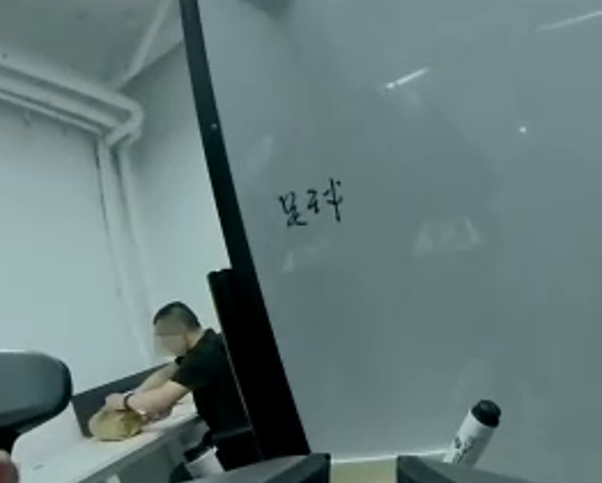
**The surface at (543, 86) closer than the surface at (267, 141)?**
yep

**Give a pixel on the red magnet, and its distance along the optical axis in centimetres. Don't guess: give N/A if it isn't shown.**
N/A

